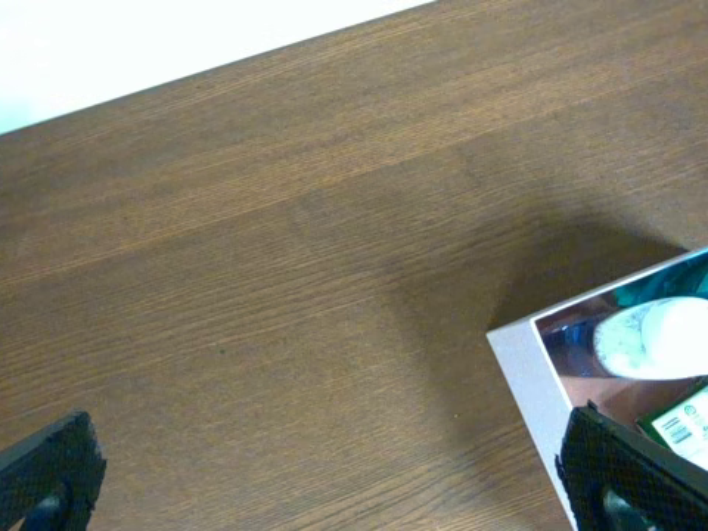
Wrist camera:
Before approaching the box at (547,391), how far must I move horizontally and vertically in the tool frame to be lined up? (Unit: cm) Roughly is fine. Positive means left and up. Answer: [-14, -13]
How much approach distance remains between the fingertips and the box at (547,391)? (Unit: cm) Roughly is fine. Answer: 17
